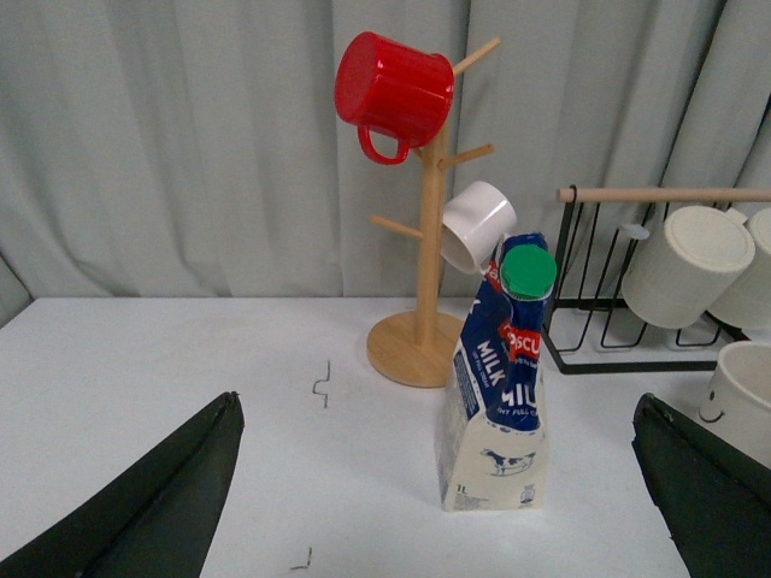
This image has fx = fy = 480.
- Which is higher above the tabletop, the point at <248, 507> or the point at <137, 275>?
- the point at <137, 275>
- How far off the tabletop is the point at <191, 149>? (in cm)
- about 20 centimetres
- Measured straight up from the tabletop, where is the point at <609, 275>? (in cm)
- about 4 centimetres
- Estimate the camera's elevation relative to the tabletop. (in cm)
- about 33 centimetres
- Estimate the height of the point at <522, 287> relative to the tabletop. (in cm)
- about 20 centimetres
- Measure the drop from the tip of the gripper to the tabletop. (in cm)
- about 26 centimetres
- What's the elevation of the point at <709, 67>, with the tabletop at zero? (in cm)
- about 28 centimetres
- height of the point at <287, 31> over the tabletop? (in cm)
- about 31 centimetres
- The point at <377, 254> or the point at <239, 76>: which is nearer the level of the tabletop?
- the point at <377, 254>
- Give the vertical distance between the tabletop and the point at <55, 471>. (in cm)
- about 0 centimetres
